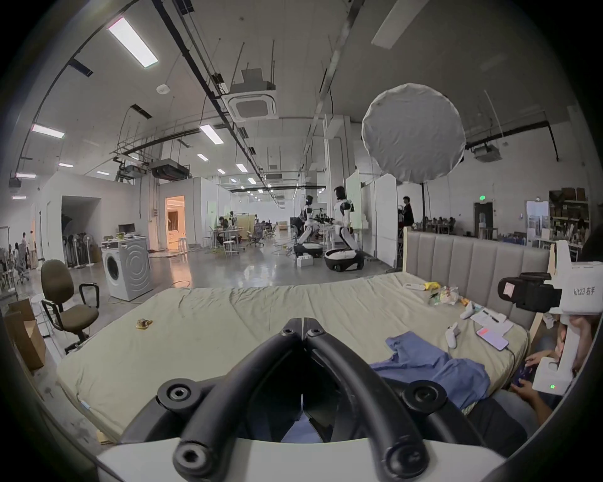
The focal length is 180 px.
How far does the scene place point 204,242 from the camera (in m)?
6.72

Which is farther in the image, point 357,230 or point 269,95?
point 357,230

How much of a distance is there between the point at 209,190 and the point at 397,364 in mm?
8338

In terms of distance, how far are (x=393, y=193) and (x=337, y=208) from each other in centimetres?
104.8

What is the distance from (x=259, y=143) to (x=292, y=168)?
2096mm

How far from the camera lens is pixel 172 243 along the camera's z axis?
6.50 meters

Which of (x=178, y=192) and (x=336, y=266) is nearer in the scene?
(x=336, y=266)

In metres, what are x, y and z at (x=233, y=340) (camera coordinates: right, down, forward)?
(-0.271, 0.390, 0.609)

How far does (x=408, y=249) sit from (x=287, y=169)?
8.10 m

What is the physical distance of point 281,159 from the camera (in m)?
8.32

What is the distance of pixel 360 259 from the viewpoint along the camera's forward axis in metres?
3.13

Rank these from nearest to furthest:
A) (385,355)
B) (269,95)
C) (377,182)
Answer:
1. (385,355)
2. (269,95)
3. (377,182)

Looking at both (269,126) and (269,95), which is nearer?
(269,95)

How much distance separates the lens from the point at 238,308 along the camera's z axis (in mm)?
893

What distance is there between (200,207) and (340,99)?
264.93 inches

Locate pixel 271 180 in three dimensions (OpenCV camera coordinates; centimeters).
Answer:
(-143.4, -291.2, 808.3)

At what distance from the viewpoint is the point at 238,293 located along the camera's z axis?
1.11 m

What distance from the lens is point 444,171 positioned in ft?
3.51

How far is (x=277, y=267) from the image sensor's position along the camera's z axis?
385.7cm

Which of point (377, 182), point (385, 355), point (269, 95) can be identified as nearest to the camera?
point (385, 355)

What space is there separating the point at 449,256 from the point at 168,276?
4463 mm

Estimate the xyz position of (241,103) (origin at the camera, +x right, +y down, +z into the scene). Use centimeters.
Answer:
(-114.5, -263.0, 260.3)

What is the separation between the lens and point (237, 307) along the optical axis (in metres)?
0.90
